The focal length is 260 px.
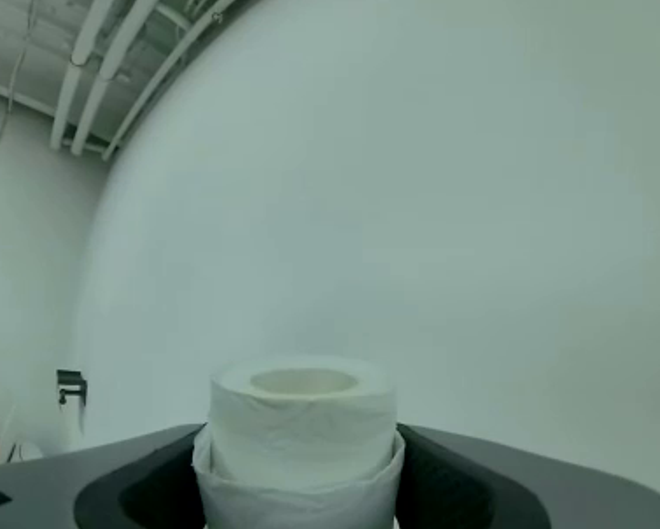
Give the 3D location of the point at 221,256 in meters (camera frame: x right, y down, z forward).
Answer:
(-0.136, -0.012, 0.316)

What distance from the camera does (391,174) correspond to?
214 mm

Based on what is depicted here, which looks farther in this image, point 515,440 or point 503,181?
point 503,181

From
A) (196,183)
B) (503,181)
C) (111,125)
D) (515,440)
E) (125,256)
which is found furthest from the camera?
(111,125)

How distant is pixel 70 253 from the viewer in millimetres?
1383

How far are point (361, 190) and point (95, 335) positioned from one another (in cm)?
94.6

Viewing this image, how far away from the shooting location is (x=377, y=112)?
0.24m

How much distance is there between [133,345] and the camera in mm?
421

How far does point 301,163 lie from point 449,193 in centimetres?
16.2

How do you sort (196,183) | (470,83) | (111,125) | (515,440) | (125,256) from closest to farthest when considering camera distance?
(515,440)
(470,83)
(196,183)
(125,256)
(111,125)

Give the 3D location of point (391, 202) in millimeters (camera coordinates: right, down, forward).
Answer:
(48, -49, 205)

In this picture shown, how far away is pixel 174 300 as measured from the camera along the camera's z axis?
14.18 inches

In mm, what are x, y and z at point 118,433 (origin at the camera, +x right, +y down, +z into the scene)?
(-448, 348, 387)

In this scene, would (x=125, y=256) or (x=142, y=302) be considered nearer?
(x=142, y=302)

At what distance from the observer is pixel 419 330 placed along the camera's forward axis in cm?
16.4

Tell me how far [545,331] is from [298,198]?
0.23 meters

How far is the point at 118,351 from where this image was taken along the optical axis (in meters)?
0.47

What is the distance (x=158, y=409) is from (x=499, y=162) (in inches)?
19.30

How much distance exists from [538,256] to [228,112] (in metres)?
0.54

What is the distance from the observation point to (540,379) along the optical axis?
0.12 metres

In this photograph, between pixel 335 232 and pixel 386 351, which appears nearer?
pixel 386 351

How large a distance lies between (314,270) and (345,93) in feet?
0.69

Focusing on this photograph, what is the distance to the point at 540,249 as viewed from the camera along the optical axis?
0.14 meters
